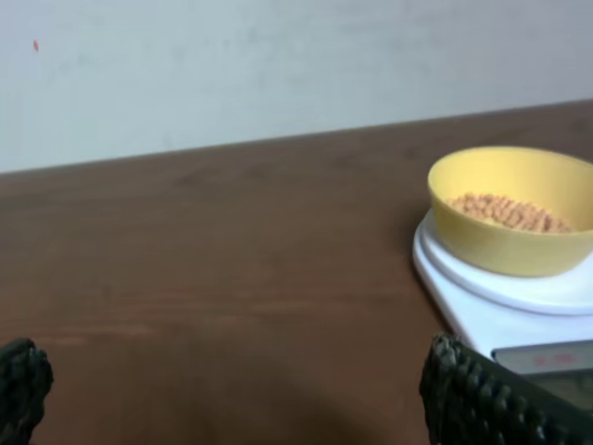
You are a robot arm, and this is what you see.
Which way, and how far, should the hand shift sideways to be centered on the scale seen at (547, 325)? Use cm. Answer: The lateral move that lines the hand up with the scale seen at (547, 325) is 19.2 centimetres right.
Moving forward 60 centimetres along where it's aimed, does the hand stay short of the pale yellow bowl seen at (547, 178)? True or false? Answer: False
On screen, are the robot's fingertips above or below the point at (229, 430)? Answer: In the picture, the robot's fingertips are above the point at (229, 430).
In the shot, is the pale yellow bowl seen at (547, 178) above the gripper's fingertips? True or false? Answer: True.
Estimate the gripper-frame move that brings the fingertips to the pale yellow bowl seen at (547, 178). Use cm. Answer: Using the gripper's own axes, the move from the fingertips to the pale yellow bowl seen at (547, 178) is 24.3 centimetres right, 3.4 centimetres down and 22.6 centimetres forward.
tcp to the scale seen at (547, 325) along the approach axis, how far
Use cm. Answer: In the gripper's forward direction, the gap from the tips to the scale seen at (547, 325) measures 12.3 centimetres.
